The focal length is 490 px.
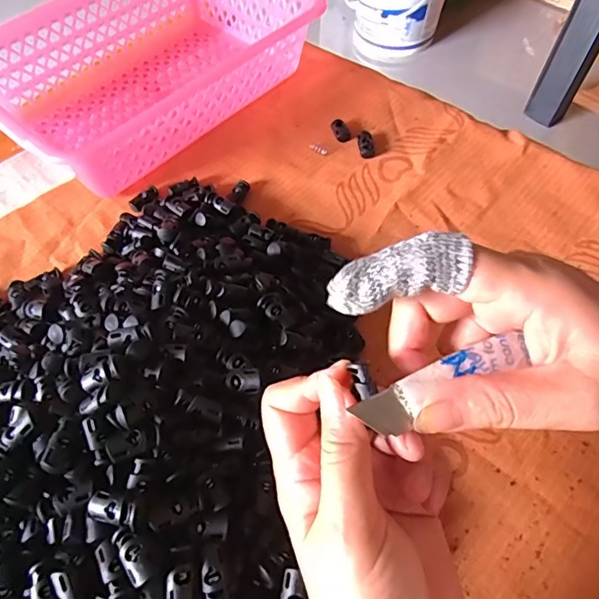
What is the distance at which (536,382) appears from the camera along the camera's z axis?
183mm

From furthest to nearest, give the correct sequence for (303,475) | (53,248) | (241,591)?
(53,248) → (241,591) → (303,475)

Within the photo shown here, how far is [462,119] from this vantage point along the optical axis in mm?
470

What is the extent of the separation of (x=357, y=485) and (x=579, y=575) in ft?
0.581

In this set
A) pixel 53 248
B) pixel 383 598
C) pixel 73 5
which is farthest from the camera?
pixel 73 5

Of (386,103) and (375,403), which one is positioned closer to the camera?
(375,403)

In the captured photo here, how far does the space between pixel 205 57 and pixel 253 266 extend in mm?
314

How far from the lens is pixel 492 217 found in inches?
16.14

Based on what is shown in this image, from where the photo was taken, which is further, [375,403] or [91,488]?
[91,488]

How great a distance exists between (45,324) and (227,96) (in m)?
0.257

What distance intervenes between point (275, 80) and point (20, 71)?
250 mm

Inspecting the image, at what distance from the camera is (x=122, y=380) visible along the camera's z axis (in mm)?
256

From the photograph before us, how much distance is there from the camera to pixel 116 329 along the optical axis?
0.283 m

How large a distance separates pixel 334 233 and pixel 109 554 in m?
0.274

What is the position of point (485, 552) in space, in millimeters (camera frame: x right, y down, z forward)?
(103, 140, 279)

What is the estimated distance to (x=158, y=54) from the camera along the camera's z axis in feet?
1.739

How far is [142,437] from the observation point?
246mm

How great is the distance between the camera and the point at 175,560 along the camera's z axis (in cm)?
22.5

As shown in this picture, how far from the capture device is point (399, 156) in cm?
45.0

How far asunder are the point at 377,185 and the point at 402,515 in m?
0.288

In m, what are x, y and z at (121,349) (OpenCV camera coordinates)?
(-0.104, 0.029, 0.279)

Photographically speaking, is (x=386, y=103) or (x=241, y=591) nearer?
(x=241, y=591)

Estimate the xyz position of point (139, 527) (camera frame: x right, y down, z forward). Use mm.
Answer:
(-76, 107, 227)
